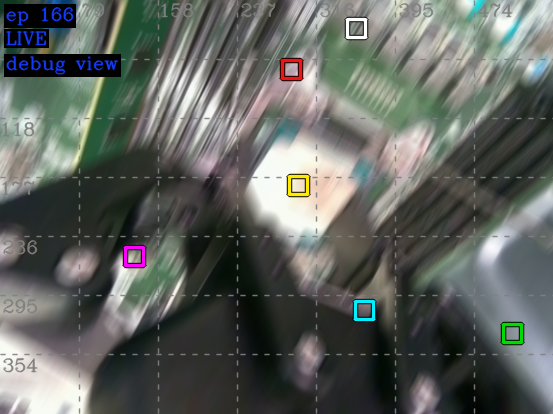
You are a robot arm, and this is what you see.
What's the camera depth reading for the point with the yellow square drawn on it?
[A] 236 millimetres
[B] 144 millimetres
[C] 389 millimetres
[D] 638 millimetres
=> B
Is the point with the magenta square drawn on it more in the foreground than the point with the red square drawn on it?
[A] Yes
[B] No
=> B
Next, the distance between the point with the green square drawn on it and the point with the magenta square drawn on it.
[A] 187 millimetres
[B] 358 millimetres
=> A
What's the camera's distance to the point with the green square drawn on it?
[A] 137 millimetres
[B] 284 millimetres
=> A
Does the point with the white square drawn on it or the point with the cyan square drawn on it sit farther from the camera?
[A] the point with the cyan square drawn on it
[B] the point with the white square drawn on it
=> B
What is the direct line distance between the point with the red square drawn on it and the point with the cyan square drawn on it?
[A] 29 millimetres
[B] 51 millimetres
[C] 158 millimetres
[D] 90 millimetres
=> D
